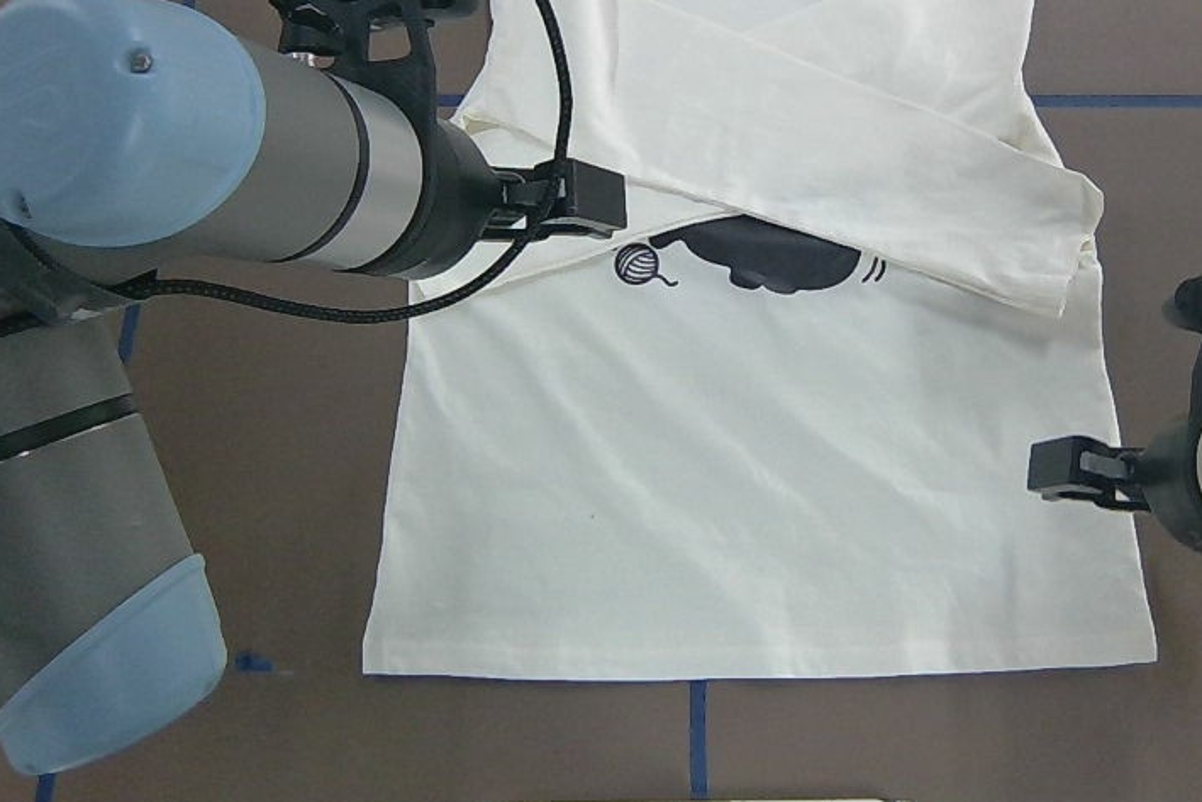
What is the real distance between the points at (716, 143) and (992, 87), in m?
0.212
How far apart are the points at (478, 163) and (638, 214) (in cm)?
34.1
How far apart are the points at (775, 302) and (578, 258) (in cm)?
14.4
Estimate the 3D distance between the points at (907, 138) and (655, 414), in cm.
27.5
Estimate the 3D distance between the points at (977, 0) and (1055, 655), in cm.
48.4
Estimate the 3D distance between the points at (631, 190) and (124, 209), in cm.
52.8
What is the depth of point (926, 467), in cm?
80.0
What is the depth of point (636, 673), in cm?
75.3
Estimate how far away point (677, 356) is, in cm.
82.3
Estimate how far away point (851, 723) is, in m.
0.743
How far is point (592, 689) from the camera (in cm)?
75.0
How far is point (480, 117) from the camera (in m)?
0.880
